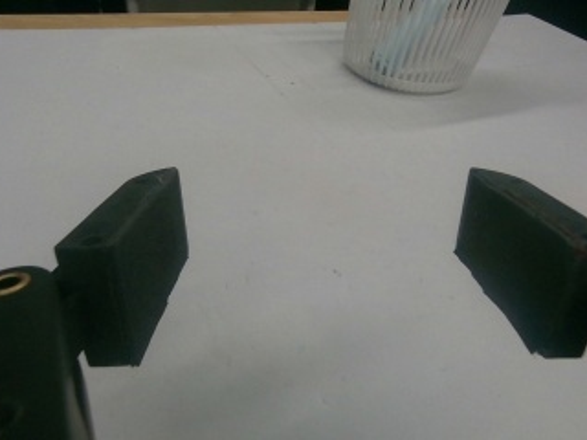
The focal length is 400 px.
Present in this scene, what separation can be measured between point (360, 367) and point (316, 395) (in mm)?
22

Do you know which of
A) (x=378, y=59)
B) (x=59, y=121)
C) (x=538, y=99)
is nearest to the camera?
(x=59, y=121)

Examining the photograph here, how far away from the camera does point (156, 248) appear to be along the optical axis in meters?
0.089

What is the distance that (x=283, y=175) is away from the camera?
24.0 cm

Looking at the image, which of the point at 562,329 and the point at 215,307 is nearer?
the point at 562,329

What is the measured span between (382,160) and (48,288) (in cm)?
23.1

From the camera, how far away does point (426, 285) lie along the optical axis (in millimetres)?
193

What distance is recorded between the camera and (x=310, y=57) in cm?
37.9

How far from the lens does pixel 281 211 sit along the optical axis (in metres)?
0.217

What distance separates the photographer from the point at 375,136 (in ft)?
0.952

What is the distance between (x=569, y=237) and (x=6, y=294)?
102 millimetres

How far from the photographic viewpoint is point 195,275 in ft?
0.585

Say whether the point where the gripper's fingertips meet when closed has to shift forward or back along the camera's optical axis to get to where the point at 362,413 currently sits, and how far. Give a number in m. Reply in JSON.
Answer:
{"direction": "forward", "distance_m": 0.037}

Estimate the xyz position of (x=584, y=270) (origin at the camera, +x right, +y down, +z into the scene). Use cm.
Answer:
(5.6, 1.0, 7.4)

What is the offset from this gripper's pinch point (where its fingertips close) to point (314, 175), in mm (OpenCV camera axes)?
(6, -23, 138)

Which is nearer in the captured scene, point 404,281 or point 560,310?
point 560,310

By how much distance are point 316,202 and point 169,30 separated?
0.265 meters

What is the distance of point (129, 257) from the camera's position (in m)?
0.076

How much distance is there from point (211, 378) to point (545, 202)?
122 millimetres

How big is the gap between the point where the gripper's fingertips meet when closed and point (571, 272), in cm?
5.8

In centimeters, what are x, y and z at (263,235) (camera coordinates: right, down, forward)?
(-1.5, 0.8, 20.2)

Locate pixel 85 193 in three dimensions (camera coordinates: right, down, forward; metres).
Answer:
(-0.106, -0.014, 0.205)

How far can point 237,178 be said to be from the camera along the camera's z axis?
23.1cm

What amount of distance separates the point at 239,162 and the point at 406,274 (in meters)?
0.118

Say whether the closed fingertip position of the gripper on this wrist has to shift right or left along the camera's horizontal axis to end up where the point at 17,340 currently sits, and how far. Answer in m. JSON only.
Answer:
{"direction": "left", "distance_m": 0.047}

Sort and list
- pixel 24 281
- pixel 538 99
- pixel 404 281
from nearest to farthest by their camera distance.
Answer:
pixel 24 281, pixel 404 281, pixel 538 99

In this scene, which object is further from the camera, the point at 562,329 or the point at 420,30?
the point at 420,30
